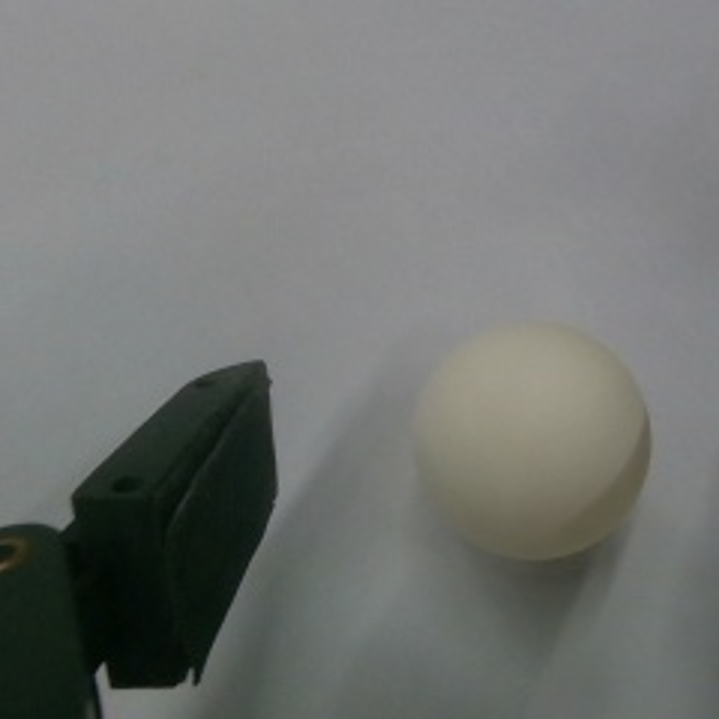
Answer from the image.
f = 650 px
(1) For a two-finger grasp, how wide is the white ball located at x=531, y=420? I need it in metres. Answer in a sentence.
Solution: From the image, the width of the white ball located at x=531, y=420 is estimated at 0.038m.
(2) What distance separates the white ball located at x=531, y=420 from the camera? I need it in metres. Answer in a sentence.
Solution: From where the picture was taken, the white ball located at x=531, y=420 is about 0.096m away.
